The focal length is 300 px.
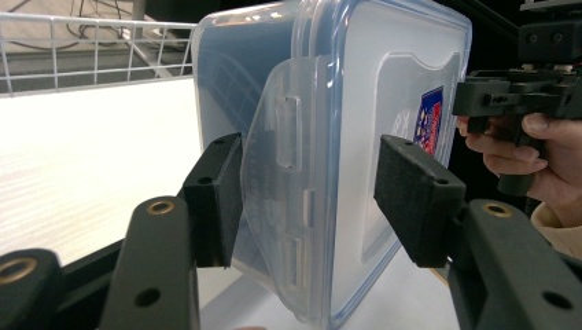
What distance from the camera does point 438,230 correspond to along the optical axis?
80 mm

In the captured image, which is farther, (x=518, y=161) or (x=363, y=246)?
(x=518, y=161)

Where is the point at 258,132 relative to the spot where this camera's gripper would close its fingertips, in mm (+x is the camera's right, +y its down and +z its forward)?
(-17, -7, 4)

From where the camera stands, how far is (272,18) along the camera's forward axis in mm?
100

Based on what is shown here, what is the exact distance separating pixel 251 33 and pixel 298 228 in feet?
0.239

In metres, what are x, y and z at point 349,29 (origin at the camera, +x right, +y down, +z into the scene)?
(0.019, -0.044, 0.096)

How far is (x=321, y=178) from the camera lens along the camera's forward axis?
0.102 metres

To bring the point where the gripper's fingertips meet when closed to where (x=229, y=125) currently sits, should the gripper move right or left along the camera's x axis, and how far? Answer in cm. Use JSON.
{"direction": "left", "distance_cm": 3.1}

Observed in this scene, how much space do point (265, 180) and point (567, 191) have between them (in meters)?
0.311

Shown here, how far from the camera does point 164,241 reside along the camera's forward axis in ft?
0.203

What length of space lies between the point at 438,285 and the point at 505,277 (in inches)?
23.11

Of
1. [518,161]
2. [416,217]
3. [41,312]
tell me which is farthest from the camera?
[518,161]

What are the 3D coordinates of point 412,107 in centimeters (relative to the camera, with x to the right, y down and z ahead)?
(7.3, -3.5, 18.0)

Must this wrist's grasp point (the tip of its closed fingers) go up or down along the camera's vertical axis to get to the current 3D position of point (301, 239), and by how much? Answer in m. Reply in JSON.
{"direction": "down", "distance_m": 0.033}

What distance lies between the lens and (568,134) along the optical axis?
0.223 metres

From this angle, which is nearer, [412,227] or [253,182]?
[412,227]

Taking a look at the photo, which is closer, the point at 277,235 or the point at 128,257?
the point at 128,257

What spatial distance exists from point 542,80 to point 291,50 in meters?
0.243

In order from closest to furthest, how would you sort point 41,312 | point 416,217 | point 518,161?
1. point 41,312
2. point 416,217
3. point 518,161

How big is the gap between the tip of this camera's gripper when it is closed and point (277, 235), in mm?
38

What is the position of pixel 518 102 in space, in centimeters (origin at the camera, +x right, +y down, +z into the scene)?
(16.0, -4.4, 20.8)

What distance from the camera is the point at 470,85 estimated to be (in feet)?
0.665

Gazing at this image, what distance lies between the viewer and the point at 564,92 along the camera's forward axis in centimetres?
20.0

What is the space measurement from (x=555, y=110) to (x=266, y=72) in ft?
0.708

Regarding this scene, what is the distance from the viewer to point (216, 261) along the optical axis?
83 mm

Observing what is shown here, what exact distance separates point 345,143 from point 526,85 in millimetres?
179

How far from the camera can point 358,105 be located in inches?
4.54
